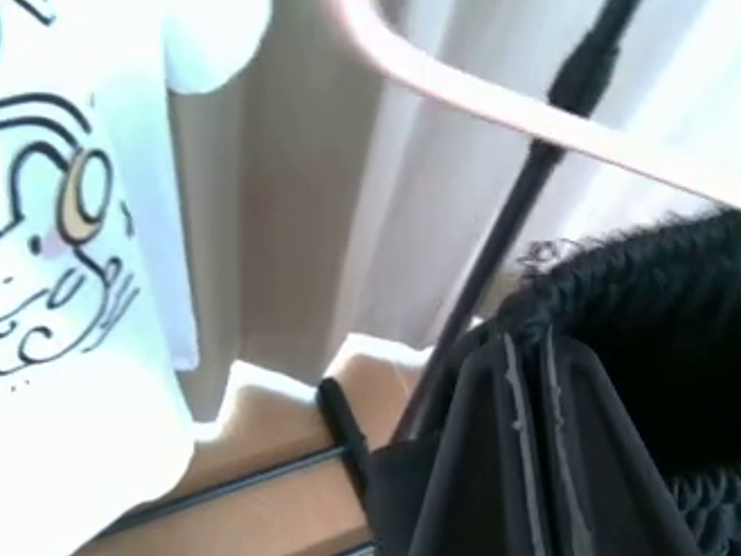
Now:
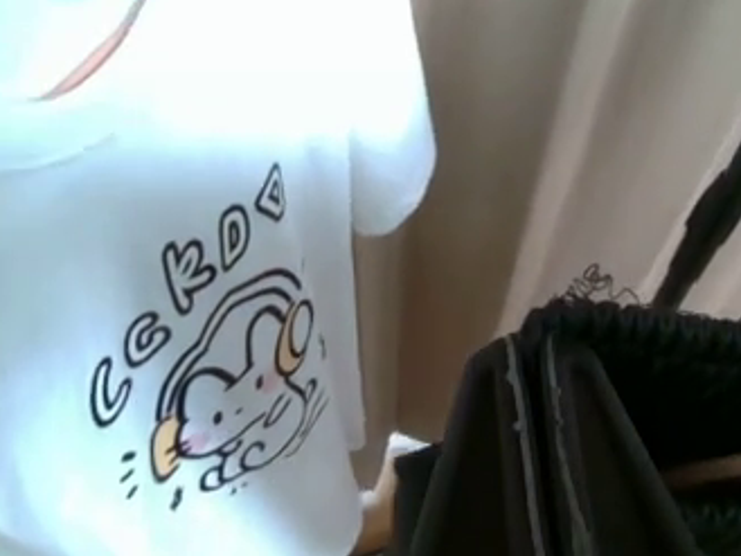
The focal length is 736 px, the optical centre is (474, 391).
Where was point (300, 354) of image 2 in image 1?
[95, 221]
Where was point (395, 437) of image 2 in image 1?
[240, 364]
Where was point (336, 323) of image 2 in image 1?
[150, 199]
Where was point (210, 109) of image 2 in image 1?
out of view
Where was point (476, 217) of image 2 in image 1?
[323, 103]
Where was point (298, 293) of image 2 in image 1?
[86, 138]
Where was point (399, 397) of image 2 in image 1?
[243, 316]
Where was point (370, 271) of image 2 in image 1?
[199, 156]
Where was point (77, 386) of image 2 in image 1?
out of view
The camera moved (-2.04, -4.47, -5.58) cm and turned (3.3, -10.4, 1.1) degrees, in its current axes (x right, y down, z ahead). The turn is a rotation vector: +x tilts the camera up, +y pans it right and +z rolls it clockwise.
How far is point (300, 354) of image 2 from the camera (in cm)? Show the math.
Same point in image 1: (95, 221)
Lens distortion: small
Corrected for the turn = (95, 221) rotated by (-3.3, 10.4, -1.1) degrees = (252, 281)
Shift in y = 281 − 354 = -73 px
Pixels from centre = 281 − 391 = -110 px
Depth = (focal length × move down − pixels from centre × move ahead) / shift = (736 × (-4.47) − (-110) × (-5.58)) / (-73) = (-3289.92 − 613.8) / (-73) = -3903.72 / (-73) = 53.5 cm
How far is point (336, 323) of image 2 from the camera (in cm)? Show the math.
Same point in image 1: (150, 199)
Lens distortion: small
Corrected for the turn = (150, 199) rotated by (-3.3, 10.4, -1.1) degrees = (299, 258)
Shift in y = 258 − 323 = -65 px
Pixels from centre = 258 − 391 = -133 px
Depth = (focal length × move down − pixels from centre × move ahead) / shift = (736 × (-4.47) − (-133) × (-5.58)) / (-65) = (-3289.92 − 742.14) / (-65) = -4032.06 / (-65) = 62.0 cm
